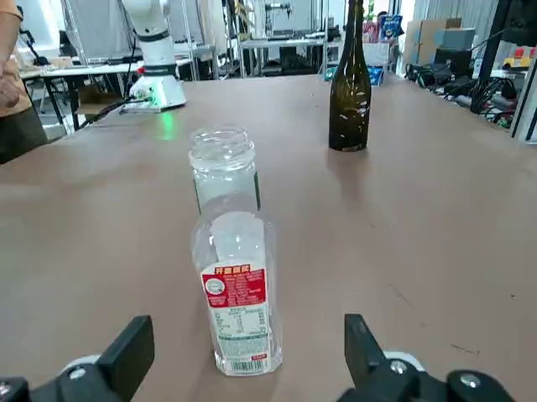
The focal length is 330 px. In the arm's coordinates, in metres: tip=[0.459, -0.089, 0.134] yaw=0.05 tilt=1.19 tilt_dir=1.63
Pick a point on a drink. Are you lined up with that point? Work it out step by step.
Drink: at (234, 286)
Spot straight below the gripper: below the picture
Error right in the picture ≈ -0.016 m
Error up in the picture ≈ 0.053 m
Picture right, in the arm's axes = (cos(yaw), sin(yaw)) = (cos(0.05), sin(0.05)) = (0.999, 0.050)
Picture up, in the arm's axes = (-sin(yaw), cos(yaw)) = (-0.050, 0.999)
Move = error right × picture right + error up × picture up = -0.016 × (0.999, 0.050) + 0.053 × (-0.050, 0.999) = (-0.019, 0.052) m
Target = tip + move = (0.459, -0.089) + (-0.019, 0.052) = (0.440, -0.037) m
Length of the move = √((-0.019)² + 0.052²) = 0.055 m
Lined up (within 0.02 m)? 0.055 ≥ 0.02, so no
